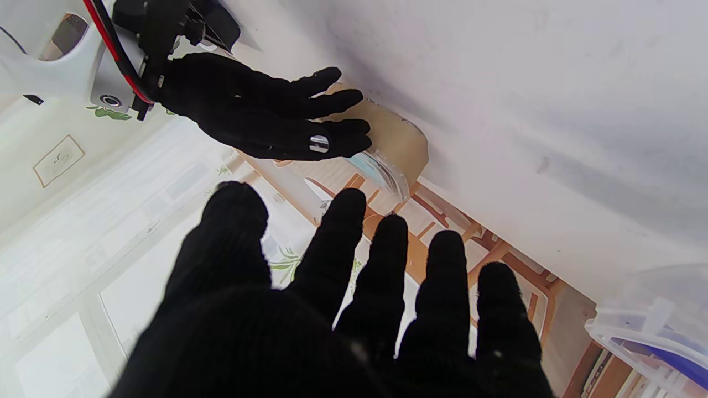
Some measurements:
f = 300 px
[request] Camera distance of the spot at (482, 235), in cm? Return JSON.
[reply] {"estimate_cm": 49.2}
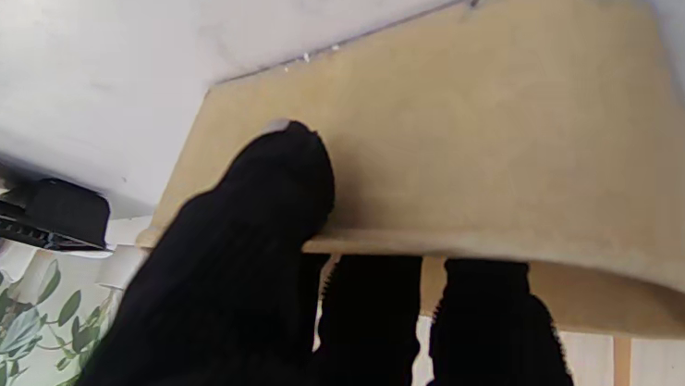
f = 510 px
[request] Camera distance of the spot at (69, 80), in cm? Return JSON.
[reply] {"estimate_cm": 18.7}
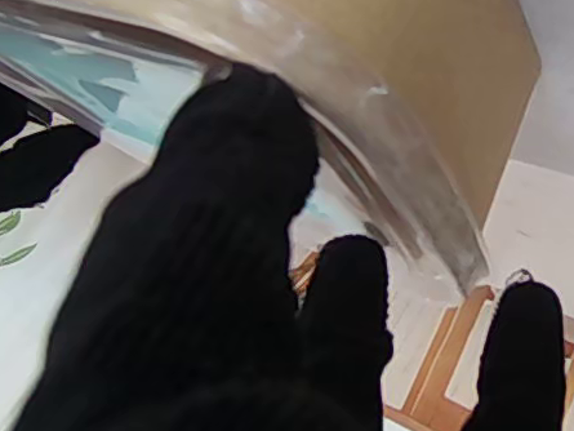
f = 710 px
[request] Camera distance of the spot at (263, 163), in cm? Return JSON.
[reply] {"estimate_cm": 8.9}
